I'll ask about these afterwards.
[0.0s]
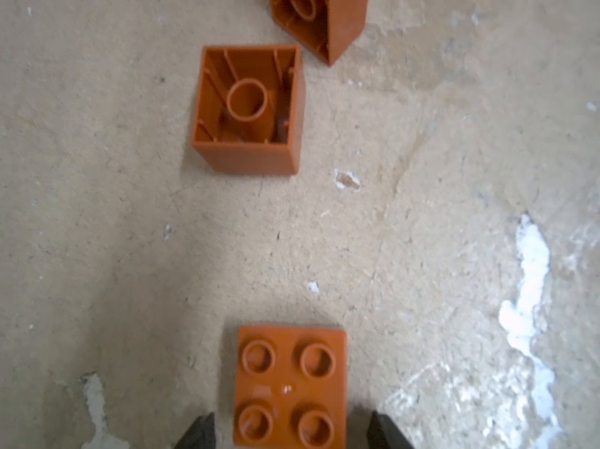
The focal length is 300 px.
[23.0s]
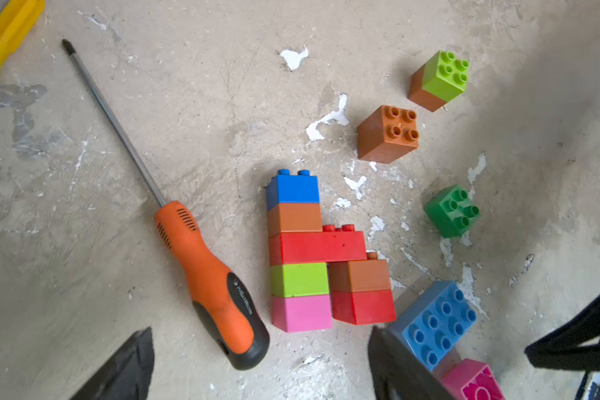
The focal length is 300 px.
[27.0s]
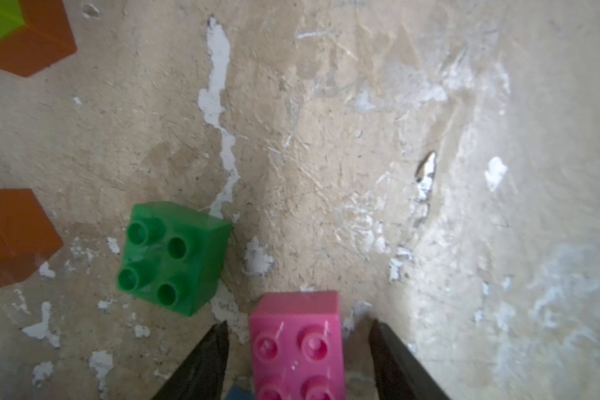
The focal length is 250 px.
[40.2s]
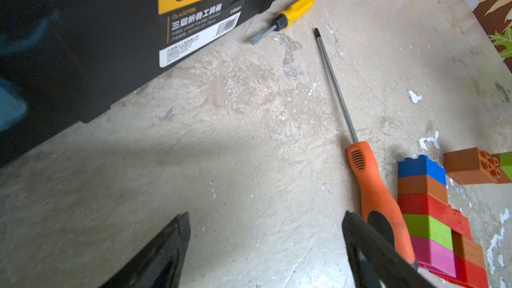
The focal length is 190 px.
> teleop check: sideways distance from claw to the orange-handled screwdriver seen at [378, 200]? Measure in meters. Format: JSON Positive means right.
{"right_m": 0.098}
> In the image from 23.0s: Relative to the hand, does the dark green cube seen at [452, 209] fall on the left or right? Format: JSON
{"result": "right"}
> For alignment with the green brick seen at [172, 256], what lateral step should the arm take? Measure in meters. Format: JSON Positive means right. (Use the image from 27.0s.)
{"right_m": -0.046}
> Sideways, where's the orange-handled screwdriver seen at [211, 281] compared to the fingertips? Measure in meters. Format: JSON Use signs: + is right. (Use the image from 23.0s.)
{"right_m": -0.033}
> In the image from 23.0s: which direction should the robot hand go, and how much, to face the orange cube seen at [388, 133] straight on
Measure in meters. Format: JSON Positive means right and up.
{"right_m": 0.098, "up_m": 0.012}
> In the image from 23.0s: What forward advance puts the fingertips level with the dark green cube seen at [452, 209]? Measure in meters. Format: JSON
{"result_m": 0.152}
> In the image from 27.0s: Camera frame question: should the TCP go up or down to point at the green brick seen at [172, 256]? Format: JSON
{"result": "up"}
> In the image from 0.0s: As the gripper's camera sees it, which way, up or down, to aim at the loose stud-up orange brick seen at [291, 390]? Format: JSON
{"result": "up"}
